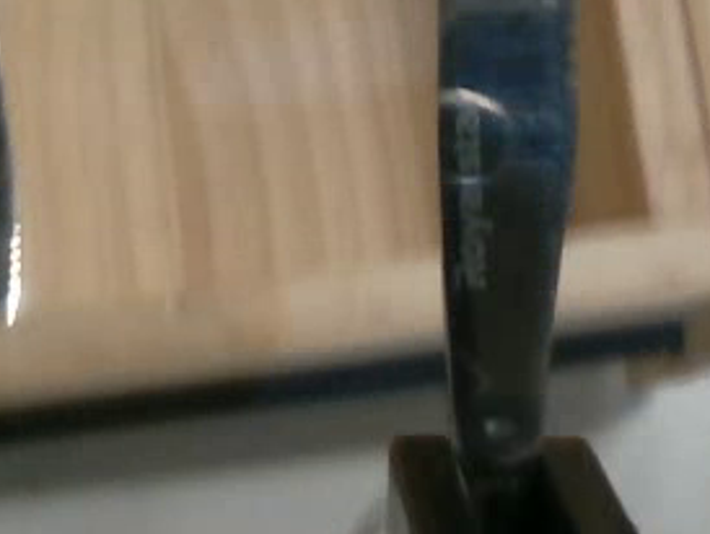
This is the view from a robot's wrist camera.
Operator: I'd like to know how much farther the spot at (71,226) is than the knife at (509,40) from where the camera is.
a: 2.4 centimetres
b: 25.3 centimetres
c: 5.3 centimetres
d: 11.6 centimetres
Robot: b
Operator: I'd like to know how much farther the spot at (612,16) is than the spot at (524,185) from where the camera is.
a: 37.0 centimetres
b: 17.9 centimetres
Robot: b
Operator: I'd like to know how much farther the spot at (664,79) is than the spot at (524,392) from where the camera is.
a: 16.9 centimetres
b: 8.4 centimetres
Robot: a
